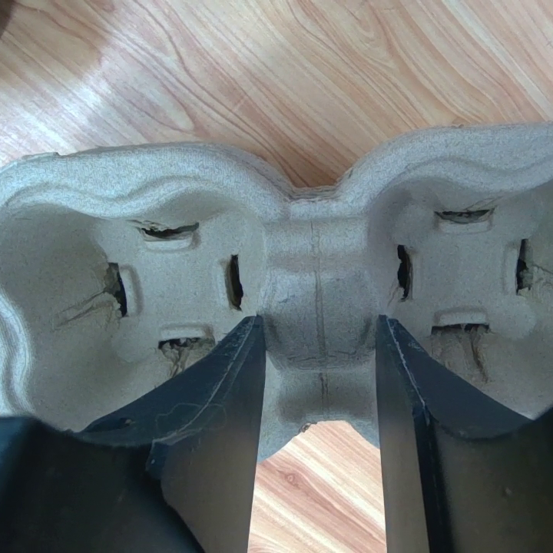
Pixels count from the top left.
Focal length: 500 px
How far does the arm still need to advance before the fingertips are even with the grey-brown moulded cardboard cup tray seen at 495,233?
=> 45 mm
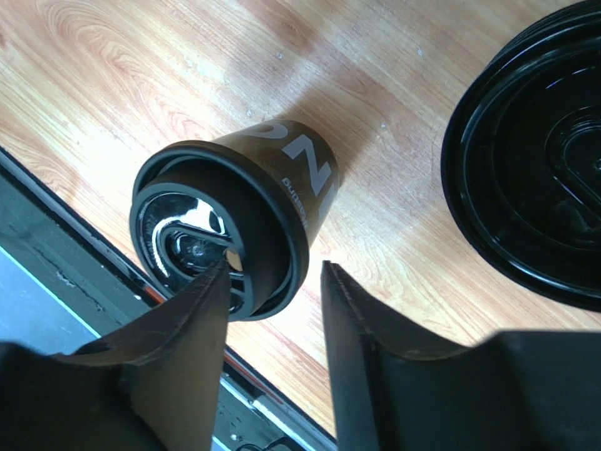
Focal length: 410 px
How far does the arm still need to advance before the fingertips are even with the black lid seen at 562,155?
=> 17 mm
